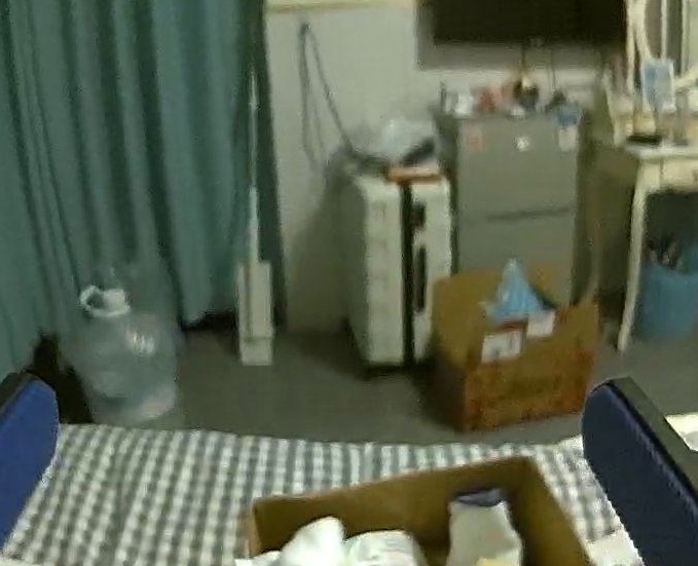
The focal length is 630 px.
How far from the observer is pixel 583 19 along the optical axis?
1.957 meters

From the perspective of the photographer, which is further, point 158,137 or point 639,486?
point 158,137

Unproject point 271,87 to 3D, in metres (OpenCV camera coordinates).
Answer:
(-0.257, -0.651, 2.038)

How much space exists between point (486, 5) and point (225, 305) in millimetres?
1422

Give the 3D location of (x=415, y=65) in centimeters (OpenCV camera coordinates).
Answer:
(23.0, -72.5, 202.6)

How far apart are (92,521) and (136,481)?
0.223 ft

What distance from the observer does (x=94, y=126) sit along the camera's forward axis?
2.032m

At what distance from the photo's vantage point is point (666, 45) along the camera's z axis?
2.006m

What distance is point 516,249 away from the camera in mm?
1902

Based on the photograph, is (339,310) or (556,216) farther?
(339,310)

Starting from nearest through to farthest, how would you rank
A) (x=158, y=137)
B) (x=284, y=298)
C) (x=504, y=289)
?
(x=504, y=289) → (x=158, y=137) → (x=284, y=298)

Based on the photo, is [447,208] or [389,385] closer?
[447,208]

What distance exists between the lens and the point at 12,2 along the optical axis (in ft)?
5.810

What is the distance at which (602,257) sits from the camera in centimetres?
223.1

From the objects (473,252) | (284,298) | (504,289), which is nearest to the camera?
(504,289)

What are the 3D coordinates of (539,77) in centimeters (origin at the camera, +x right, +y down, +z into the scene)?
(67.3, -70.1, 205.9)

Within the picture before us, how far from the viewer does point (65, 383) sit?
1.862m

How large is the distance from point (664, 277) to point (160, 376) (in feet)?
5.280

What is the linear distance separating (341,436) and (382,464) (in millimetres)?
1190

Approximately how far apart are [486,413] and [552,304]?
35.1cm

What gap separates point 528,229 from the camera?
1890 millimetres

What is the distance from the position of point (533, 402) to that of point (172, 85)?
1.532 meters

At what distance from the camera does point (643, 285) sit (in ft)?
6.559
